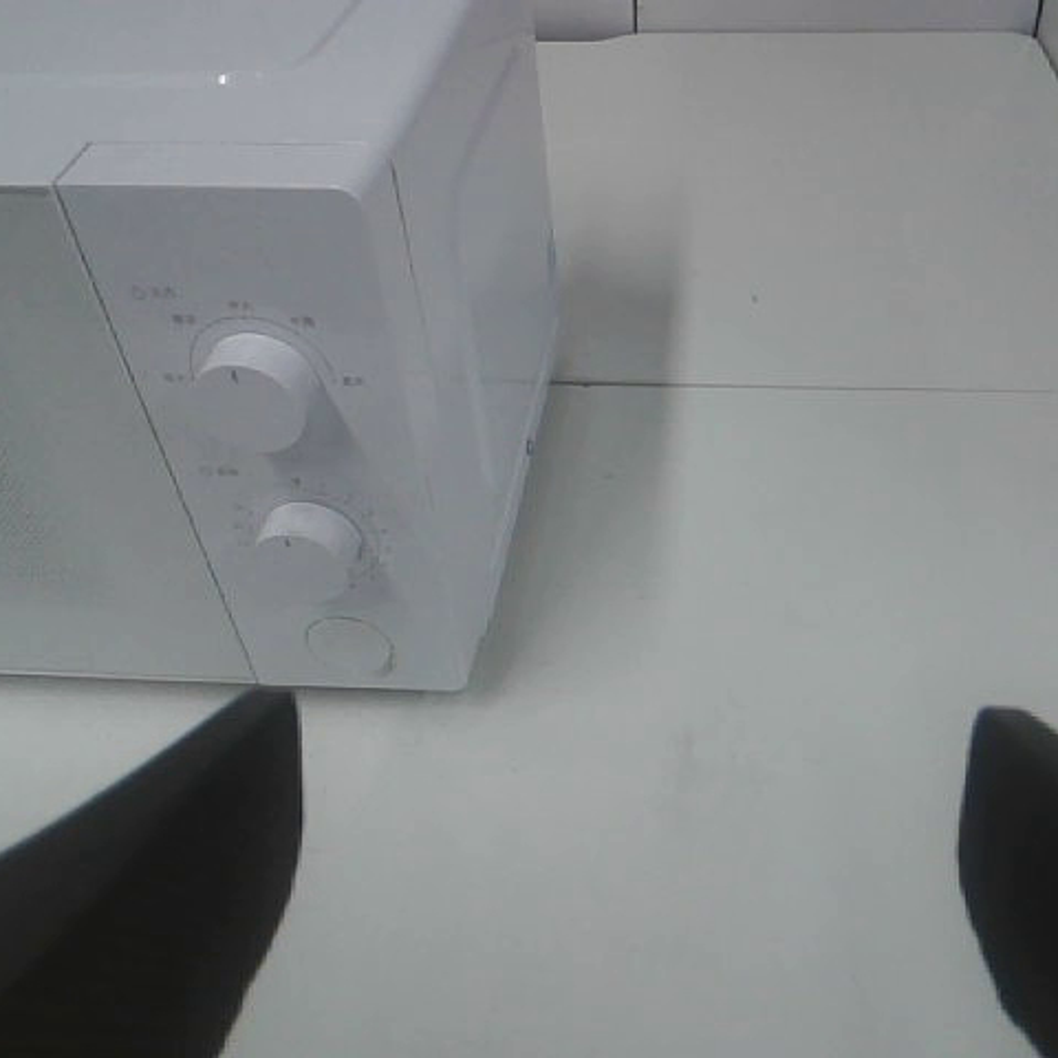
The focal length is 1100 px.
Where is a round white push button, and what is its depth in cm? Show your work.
Position in the image: (347, 649)
Endpoints: (309, 646), (391, 646)
Span in pixels = 391 - 309 = 82 px
Real span ~ 3.4 cm
Distance = focal length * real span / span in pixels = 1100 * 3.4 / 82 = 45.6 cm
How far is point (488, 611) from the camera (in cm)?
49.2
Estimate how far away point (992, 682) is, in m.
0.48
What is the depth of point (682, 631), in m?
0.51
